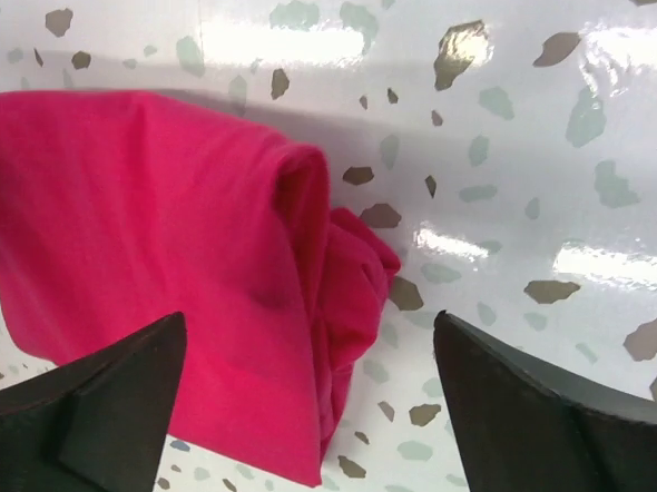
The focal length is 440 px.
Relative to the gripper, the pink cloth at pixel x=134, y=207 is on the left.
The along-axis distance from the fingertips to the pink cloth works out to 0.062 metres.
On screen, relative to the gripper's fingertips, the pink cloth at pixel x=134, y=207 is higher.
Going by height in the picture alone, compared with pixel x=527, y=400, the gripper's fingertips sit higher.
